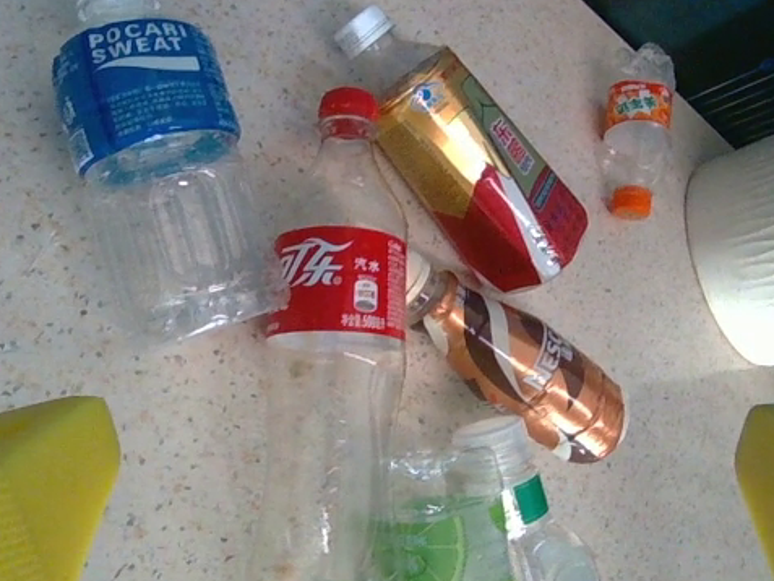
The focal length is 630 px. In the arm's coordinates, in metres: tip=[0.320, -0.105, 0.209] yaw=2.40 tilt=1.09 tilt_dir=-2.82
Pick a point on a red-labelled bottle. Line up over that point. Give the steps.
Red-labelled bottle: pixel (339, 284)
Going straight down, the gripper lands at: (62, 456)
Offset right in the image: about 0.077 m
Offset up in the image: about 0.068 m
Image right, in the arm's axes = (cos(yaw), sin(yaw)) = (cos(2.40), sin(2.40)) = (-0.737, 0.675)
Image up, in the arm's axes = (-sin(yaw), cos(yaw)) = (-0.675, -0.737)
Move = offset right * image right + offset up * image up = 0.077 * (-0.737, 0.675) + 0.068 * (-0.675, -0.737) = (-0.103, 0.002) m
Target = tip + move = (0.320, -0.105) + (-0.103, 0.002) = (0.217, -0.103) m
Distance to move = sqrt((-0.103)^2 + 0.002^2) = 0.103 m
Lined up to begin with (within 0.02 m)? 0.103 >= 0.02, so no
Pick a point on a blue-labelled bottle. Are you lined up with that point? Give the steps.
Blue-labelled bottle: pixel (150, 106)
Going straight down, the gripper lands at: (62, 456)
Offset right in the image: about -0.011 m (measured in the arm's xy plane; from this camera angle, the point appears right of the landing spot)
Offset up in the image: about 0.115 m
Image right, in the arm's axes = (cos(yaw), sin(yaw)) = (cos(2.40), sin(2.40)) = (-0.737, 0.675)
Image up, in the arm's axes = (-sin(yaw), cos(yaw)) = (-0.675, -0.737)
Move = offset right * image right + offset up * image up = -0.011 * (-0.737, 0.675) + 0.115 * (-0.675, -0.737) = (-0.070, -0.092) m
Target = tip + move = (0.320, -0.105) + (-0.070, -0.092) = (0.250, -0.197) m
Distance to move = sqrt((-0.070)^2 + (-0.092)^2) = 0.116 m
Lined up (within 0.02 m)? 0.116 >= 0.02, so no
